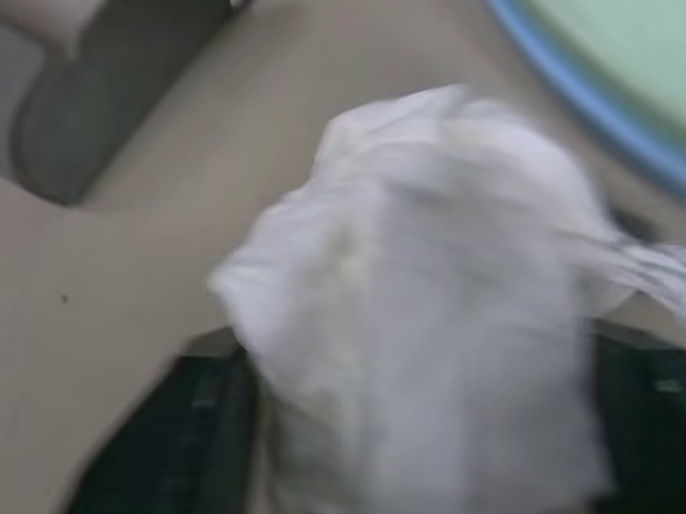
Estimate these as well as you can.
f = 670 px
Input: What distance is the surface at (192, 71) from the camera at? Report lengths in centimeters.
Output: 12cm.
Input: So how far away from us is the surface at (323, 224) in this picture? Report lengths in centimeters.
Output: 9cm.
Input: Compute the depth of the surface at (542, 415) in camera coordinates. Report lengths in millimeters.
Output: 82mm.
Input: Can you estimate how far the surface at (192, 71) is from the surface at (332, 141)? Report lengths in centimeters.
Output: 4cm.
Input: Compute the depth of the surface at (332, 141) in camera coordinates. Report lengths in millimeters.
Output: 102mm.
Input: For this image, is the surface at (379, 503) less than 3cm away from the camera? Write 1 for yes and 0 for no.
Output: 0
